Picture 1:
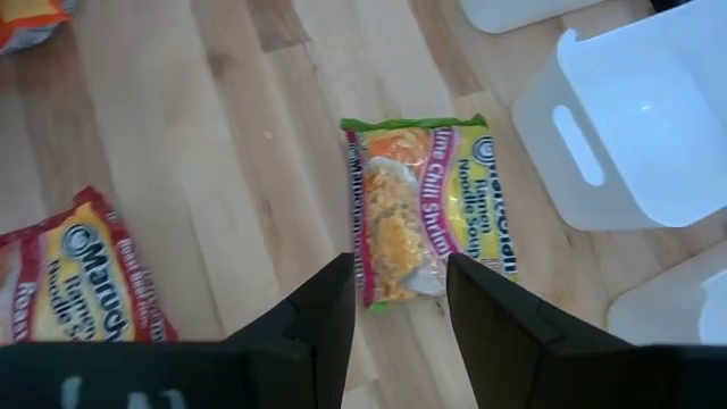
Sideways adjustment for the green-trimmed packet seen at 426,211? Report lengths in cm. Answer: Something like 2.8 centimeters to the right.
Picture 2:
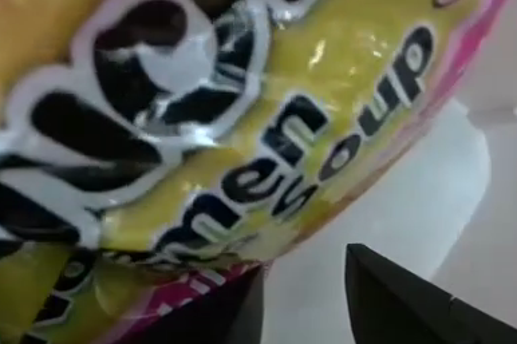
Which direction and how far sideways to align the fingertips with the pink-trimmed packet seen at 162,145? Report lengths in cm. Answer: From here, 2.2 centimeters to the left.
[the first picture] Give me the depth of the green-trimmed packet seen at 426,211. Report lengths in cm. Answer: Maybe 24.9 centimeters.
